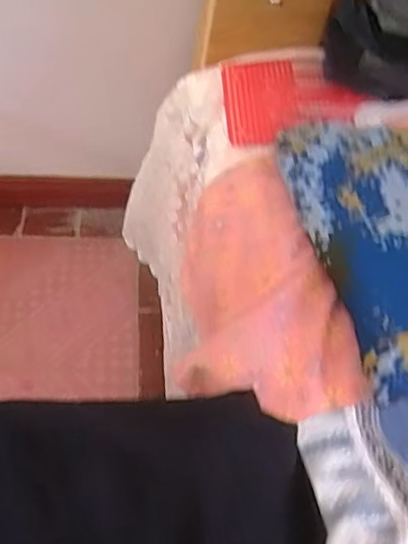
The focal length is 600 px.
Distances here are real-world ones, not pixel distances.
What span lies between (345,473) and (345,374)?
0.10m

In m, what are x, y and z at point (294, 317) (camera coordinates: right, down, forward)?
(0.091, 0.045, 0.642)

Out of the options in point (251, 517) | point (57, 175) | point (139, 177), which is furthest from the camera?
point (57, 175)

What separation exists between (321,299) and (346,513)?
207 mm

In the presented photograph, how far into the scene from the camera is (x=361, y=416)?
60.1cm

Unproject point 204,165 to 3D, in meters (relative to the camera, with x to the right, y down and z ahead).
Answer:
(-0.002, -0.139, 0.783)

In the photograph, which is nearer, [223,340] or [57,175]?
[223,340]

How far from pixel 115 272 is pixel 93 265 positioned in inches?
2.00

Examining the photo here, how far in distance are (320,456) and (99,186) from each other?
31.81 inches

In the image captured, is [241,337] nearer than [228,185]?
Yes

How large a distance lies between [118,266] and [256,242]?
55.3 centimetres

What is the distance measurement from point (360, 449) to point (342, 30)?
476mm

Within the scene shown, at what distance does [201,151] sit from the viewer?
808 mm

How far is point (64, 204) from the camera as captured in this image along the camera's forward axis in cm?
125.4

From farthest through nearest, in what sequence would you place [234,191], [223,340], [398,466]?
[234,191] → [223,340] → [398,466]

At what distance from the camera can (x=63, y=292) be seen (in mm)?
1177

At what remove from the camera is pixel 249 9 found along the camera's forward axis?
736 mm

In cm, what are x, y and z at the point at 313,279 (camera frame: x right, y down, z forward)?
(11.4, 0.7, 66.5)

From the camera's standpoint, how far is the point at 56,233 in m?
1.24

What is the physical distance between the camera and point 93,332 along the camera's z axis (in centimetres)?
113.5

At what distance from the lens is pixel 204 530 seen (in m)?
0.45

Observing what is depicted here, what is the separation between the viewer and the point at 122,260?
120.0cm
